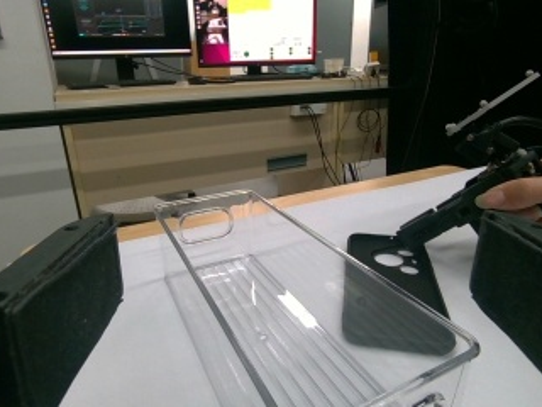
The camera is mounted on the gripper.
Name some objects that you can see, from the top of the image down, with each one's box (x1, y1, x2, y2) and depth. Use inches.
1. computer monitor: [191, 0, 317, 75]; 71.3 in
2. computer monitor: [41, 0, 191, 80]; 63.8 in
3. white power strip: [290, 103, 327, 117]; 65.3 in
4. clear plastic bin: [154, 192, 479, 407]; 11.9 in
5. black phone case: [342, 234, 456, 354]; 8.7 in

